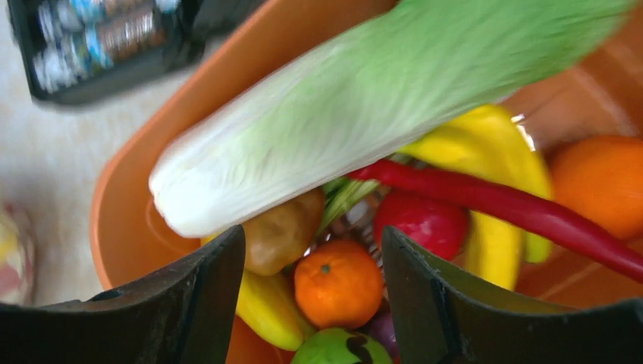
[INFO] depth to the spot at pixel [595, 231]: 17.8 cm
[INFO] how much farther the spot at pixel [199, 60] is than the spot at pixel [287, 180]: 17.5 cm
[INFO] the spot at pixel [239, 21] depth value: 30.9 cm
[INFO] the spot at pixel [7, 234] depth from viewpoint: 34.8 cm
